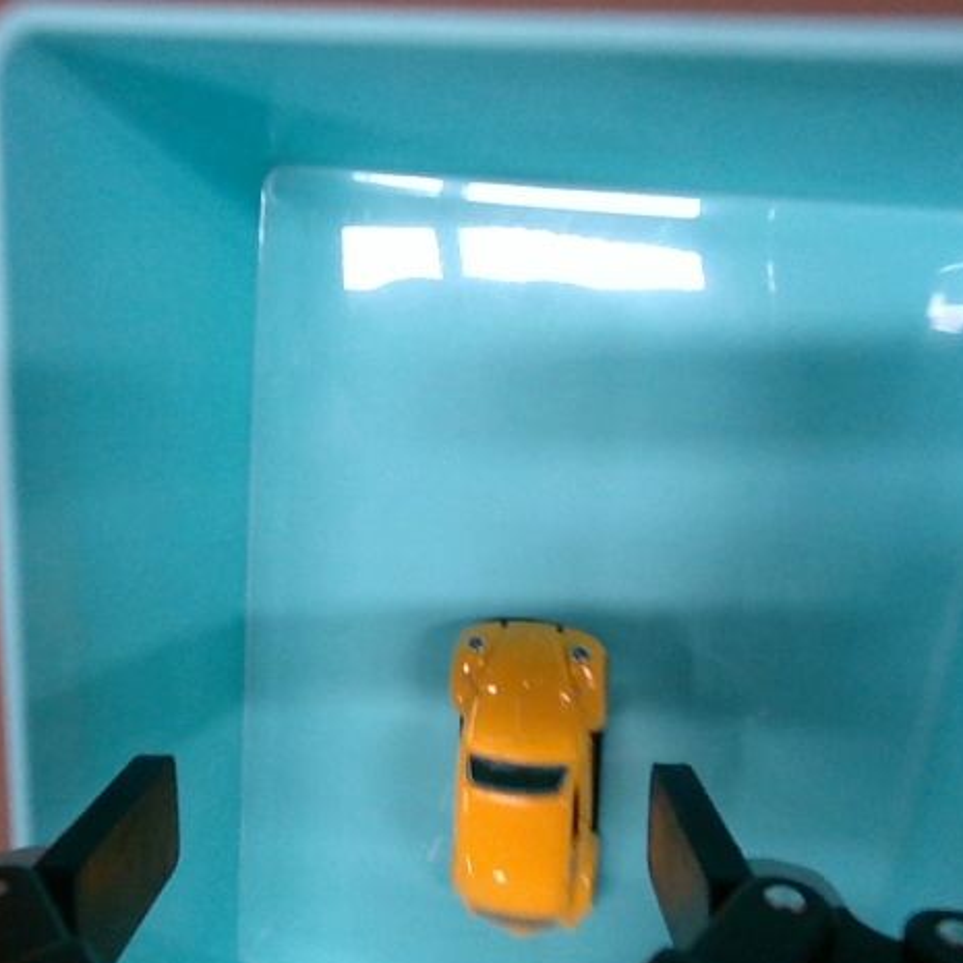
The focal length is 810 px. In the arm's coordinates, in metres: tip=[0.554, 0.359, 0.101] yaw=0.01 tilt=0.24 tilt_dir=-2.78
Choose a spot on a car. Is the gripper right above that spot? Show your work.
Car: pixel (527, 678)
Going straight down, the gripper lands at: (493, 667)
Gap right in the image ≈ 0.010 m
Gap up in the image ≈ -0.002 m
Image right, in the arm's axes = (cos(yaw), sin(yaw)) = (cos(0.01), sin(0.01)) = (1.000, 0.010)
Image up, in the arm's axes = (-sin(yaw), cos(yaw)) = (-0.010, 1.000)
Move = gap right × image right + gap up × image up = 0.010 × (1.000, 0.010) + (-0.002) × (-0.010, 1.000) = (0.010, -0.002) m
Target = tip + move = (0.554, 0.359) + (0.010, -0.002) = (0.564, 0.357) m
Length of the move = √(0.010² + (-0.002)²) = 0.010 m
Lined up (within 0.02 m)? 0.010 < 0.02, so yes
